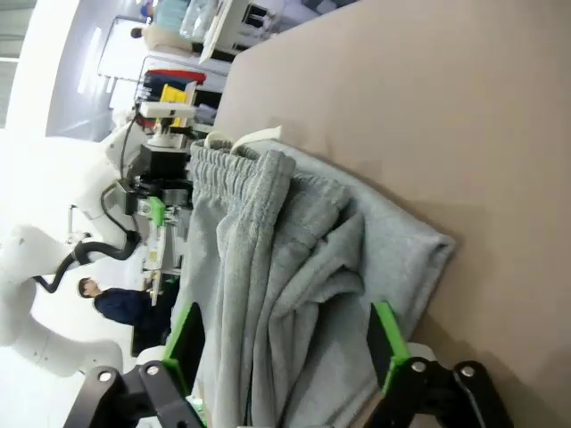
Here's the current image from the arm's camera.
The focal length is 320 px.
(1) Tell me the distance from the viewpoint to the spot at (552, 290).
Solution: That's 79 mm.
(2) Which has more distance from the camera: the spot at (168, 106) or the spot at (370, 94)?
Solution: It's the spot at (168, 106).
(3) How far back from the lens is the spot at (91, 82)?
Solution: I'd say 3774 mm.
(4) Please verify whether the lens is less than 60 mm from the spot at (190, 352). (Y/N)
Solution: N.
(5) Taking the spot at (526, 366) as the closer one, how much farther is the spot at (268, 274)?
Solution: 68 mm farther.
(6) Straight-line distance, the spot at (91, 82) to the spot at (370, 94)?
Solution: My estimate is 4985 mm.
